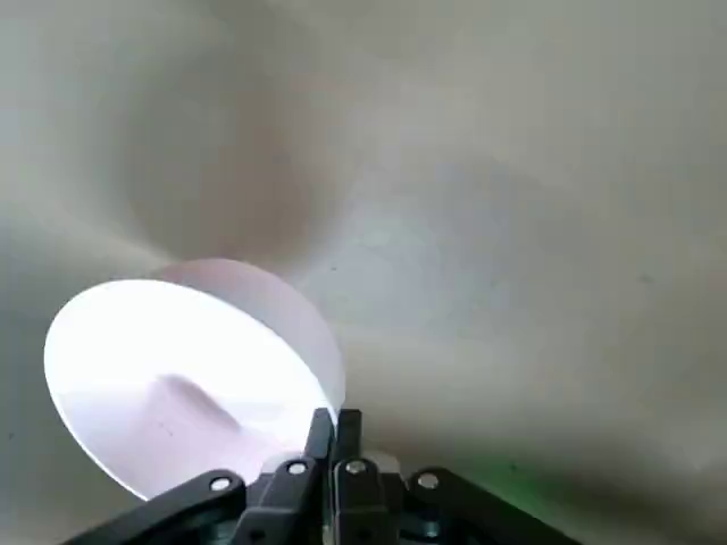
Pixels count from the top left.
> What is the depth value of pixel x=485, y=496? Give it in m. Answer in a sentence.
The camera's distance to pixel x=485, y=496 comes out to 0.096 meters.
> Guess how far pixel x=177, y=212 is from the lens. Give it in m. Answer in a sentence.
Pixel x=177, y=212 is at a depth of 0.233 meters.
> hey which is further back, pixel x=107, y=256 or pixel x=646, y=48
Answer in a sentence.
For pixel x=107, y=256 versus pixel x=646, y=48, the deeper object is pixel x=107, y=256.
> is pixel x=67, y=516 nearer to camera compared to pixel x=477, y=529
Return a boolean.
False
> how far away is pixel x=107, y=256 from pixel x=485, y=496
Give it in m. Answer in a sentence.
The straight-line distance between pixel x=485, y=496 and pixel x=107, y=256 is 0.233 meters.
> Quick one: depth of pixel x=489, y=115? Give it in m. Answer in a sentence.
Pixel x=489, y=115 appears at a camera distance of 0.218 meters.
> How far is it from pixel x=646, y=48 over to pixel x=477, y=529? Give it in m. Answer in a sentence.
A string stretched from pixel x=646, y=48 to pixel x=477, y=529 would measure 0.228 meters.
